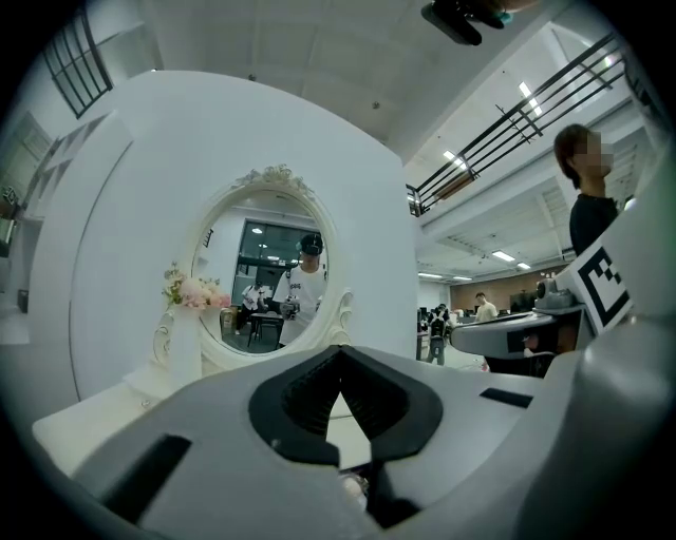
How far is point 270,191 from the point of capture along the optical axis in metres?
0.543

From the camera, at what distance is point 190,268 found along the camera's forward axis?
0.404m

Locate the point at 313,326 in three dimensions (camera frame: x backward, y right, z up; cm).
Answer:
(-47.0, -7.1, -18.0)

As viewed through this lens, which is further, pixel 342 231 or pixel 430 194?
pixel 430 194

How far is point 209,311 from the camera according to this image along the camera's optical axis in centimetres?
44.0

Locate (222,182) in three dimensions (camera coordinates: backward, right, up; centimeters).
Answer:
(-51.6, -45.6, 34.2)

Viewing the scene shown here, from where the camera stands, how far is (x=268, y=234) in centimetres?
58.1

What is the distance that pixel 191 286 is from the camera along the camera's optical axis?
12.67 inches

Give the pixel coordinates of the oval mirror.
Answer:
(264, 275)

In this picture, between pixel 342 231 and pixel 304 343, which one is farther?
pixel 342 231

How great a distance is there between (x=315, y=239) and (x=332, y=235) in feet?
0.228

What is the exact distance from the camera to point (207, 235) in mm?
465

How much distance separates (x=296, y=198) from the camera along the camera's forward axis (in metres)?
0.560

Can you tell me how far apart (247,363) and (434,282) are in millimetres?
5292

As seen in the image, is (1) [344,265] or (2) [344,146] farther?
(2) [344,146]

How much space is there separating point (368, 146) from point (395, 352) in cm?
107.7

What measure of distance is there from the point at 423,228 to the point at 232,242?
3.329 metres

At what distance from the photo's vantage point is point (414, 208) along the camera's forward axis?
125.45 inches
